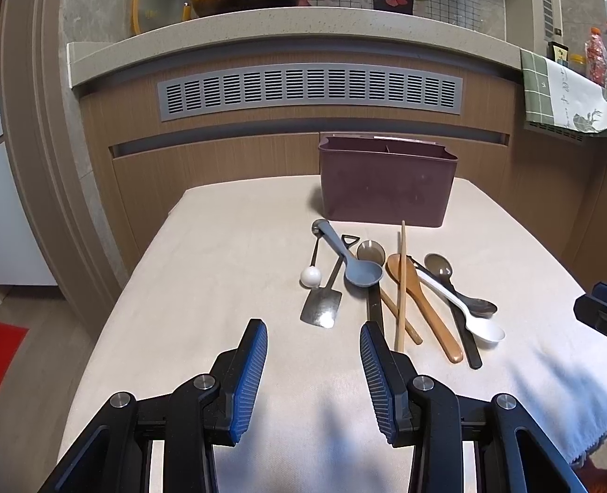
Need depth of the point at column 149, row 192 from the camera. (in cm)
54.9 centimeters
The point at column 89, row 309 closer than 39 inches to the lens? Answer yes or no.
yes
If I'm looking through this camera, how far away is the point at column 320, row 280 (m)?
0.303 meters
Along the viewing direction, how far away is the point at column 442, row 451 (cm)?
4.7 centimeters
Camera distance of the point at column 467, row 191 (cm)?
49.4 centimeters
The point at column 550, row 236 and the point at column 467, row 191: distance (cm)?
47.9 centimeters
